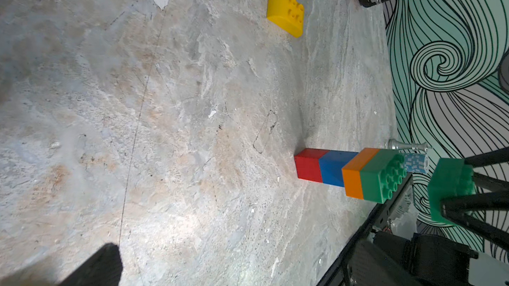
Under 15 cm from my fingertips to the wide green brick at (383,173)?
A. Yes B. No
B.
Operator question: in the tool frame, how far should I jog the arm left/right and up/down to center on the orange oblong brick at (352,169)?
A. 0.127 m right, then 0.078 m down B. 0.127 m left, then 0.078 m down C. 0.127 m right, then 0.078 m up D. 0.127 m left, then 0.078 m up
A.
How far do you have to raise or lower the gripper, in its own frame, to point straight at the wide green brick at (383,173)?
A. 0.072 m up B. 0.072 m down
B.
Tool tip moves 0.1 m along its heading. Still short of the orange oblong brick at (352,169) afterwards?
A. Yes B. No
A.
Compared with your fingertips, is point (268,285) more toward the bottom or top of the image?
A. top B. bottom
B.
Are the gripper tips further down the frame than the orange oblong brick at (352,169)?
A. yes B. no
A.
